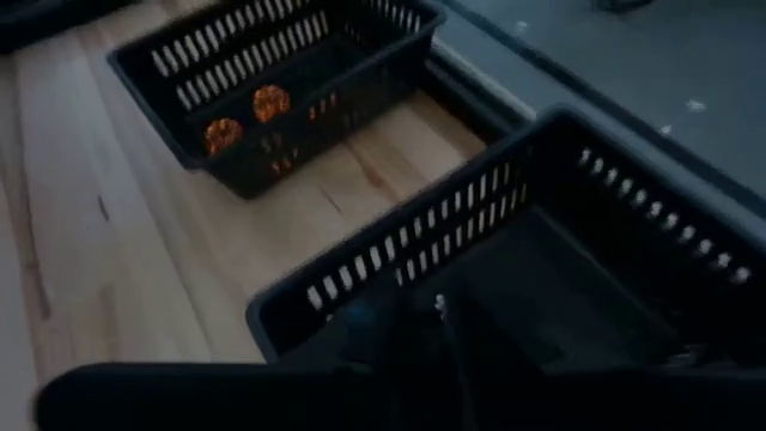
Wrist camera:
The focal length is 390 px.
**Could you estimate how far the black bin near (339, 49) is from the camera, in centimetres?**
28.2 cm

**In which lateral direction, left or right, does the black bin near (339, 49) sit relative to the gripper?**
Left

